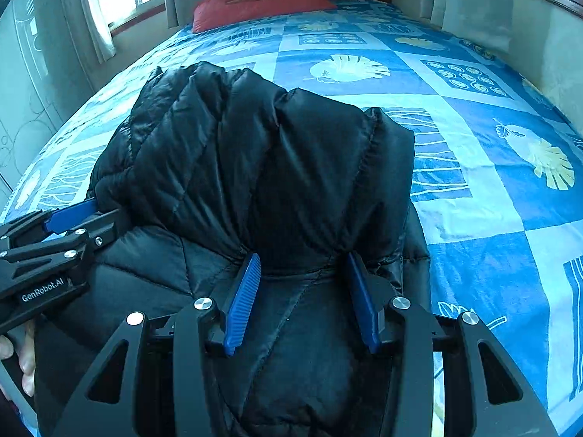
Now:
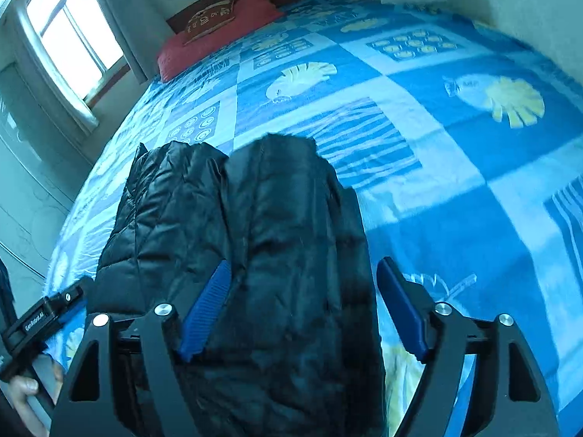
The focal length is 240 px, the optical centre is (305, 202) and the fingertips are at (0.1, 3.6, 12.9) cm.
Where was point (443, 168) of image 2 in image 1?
[490, 203]
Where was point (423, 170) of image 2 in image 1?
[472, 199]
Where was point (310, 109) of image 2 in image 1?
[361, 99]
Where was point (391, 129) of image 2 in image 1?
[445, 149]
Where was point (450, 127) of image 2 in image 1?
[499, 167]
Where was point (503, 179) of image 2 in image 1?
[537, 231]
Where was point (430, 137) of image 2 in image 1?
[481, 169]
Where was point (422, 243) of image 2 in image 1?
[464, 272]
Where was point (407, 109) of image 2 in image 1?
[461, 134]
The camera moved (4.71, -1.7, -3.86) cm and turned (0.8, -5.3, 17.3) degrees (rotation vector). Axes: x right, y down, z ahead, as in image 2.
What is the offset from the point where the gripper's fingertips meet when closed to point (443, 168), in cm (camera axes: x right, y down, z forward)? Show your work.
Match in image 1: (490, 203)
Lens distortion: too large to triangulate
Depth by eye ≈ 18.9 cm
Right of the camera ≈ 12.5 cm
Down from the camera ≈ -3.1 cm
From the fingertips = (right, down, depth) − fingertips = (12.5, -3.1, 18.9) − (0.1, 3.6, 12.9) = (12.4, -6.7, 6.0) cm
Between the fingers? no
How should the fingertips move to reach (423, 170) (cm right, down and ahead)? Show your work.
Match in image 1: (472, 199)
Lens distortion: too large to triangulate
Depth by eye ≈ 19.6 cm
Right of the camera ≈ 10.7 cm
Down from the camera ≈ -2.9 cm
From the fingertips = (right, down, depth) − fingertips = (10.7, -2.9, 19.6) − (0.1, 3.6, 12.9) = (10.6, -6.5, 6.7) cm
Between the fingers? no
